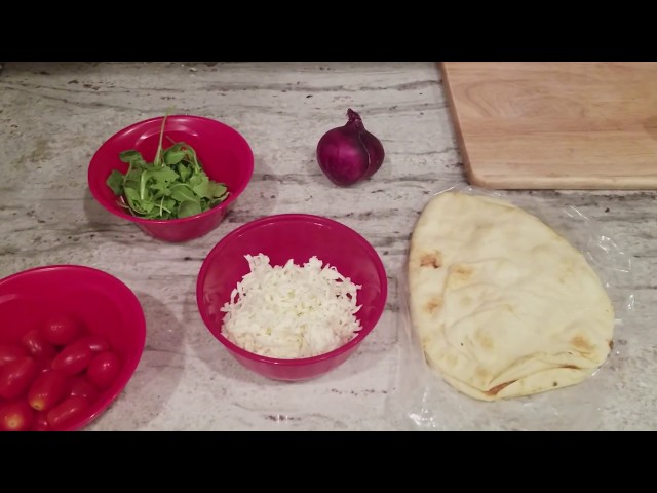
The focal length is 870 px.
Range to the shredded white cheese seen at (292, 309)? In centimeters, please. Leave out the unit.
69.7
Find out if the bowl with green leaves seen at (172, 175) is farther than 200 cm from the camera
(Y/N)
N
need distance the pink plastic bowl seen at (280, 251) to the bowl of shredded cheese seen at (291, 294)
In centimeters, please. Leave out the unit.
6.1
From the camera, how far is the pink plastic bowl seen at (280, 251)? In centimeters, please. Leave out the unit.
75.4
What's the depth of the plastic wrap in this frame? In centimeters, please. Leave out the unit.
68.3
I wonder if the bowl of shredded cheese seen at (291, 294) is further away from the camera than pixel (411, 101). (Y/N)
N
Which one is closer to the lens, pixel (242, 337) or pixel (646, 207), in this image?
pixel (242, 337)
